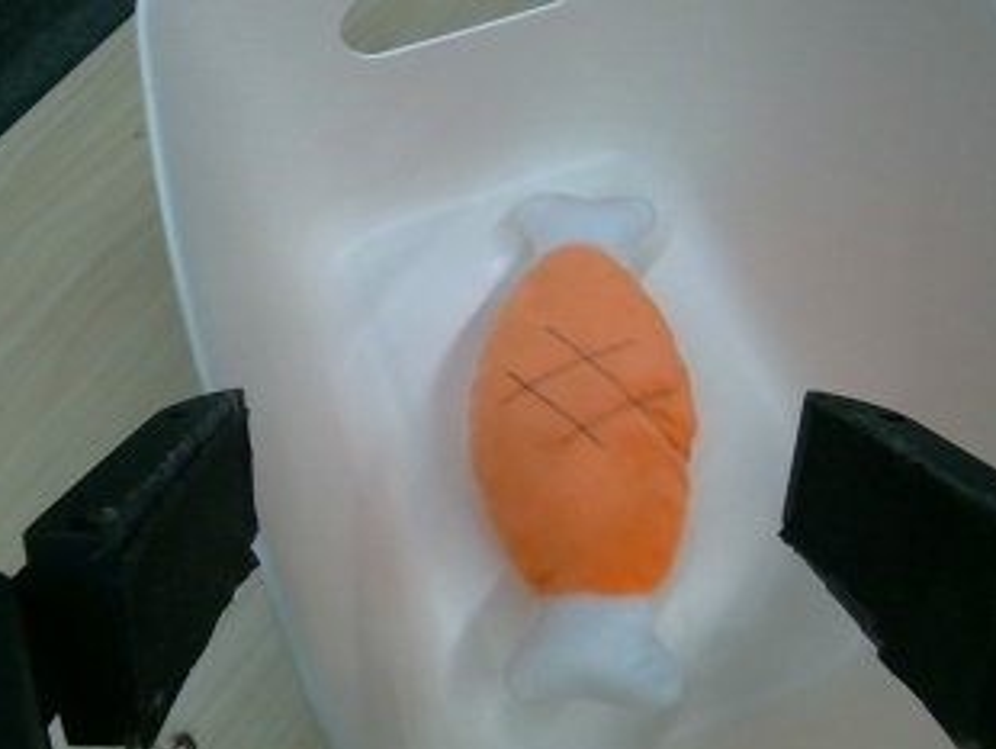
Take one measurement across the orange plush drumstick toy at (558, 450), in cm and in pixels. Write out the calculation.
Actual size ≈ 6.9 cm
Edge pixels: (473, 450), (689, 450)
Apparent size = 689 - 473 = 216 px
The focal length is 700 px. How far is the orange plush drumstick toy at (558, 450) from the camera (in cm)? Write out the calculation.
Distance from the camera = focal length · actual size / apparent size = 700 · 6.9 / 216 = 22.4 cm
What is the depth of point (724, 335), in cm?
28.2
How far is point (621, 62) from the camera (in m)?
0.268
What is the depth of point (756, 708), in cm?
24.1
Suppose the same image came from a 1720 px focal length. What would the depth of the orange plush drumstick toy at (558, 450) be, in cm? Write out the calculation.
Distance from the camera = focal length · actual size / apparent size = 1720 · 6.9 / 216 = 54.9 cm
